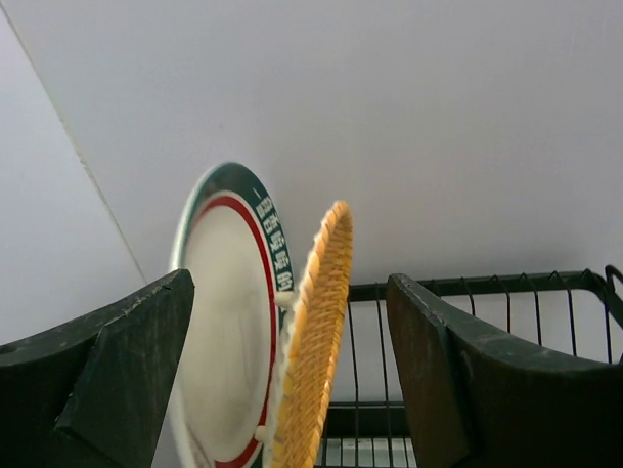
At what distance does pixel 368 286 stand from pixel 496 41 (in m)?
0.195

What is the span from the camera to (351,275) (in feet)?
1.112

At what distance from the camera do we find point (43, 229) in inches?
9.84

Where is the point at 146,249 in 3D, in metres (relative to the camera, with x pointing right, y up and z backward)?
(-0.135, -0.013, -0.326)

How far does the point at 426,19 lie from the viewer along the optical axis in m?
0.228

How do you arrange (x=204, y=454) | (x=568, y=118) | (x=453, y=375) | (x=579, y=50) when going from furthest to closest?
(x=568, y=118) → (x=579, y=50) → (x=204, y=454) → (x=453, y=375)

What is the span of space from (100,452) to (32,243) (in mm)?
206

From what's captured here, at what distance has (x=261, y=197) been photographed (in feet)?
0.904

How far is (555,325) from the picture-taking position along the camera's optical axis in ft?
1.152

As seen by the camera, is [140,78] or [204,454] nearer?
[204,454]

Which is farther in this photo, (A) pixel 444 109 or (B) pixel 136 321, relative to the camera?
(A) pixel 444 109

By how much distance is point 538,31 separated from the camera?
226 mm

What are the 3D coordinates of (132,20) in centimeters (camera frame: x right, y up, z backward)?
(-10.6, 12.6, -23.3)

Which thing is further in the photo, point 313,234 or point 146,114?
point 313,234

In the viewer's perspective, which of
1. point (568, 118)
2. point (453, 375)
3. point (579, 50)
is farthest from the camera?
point (568, 118)

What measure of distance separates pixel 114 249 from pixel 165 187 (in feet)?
0.225

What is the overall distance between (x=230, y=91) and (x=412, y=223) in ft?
0.529

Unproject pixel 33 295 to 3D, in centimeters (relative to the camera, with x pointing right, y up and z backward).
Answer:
(-17.1, -3.8, -24.0)

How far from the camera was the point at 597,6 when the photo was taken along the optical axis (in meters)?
0.217

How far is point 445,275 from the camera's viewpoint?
333mm

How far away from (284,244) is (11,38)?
217 millimetres

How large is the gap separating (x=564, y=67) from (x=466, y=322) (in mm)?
213

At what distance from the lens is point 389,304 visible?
0.479ft
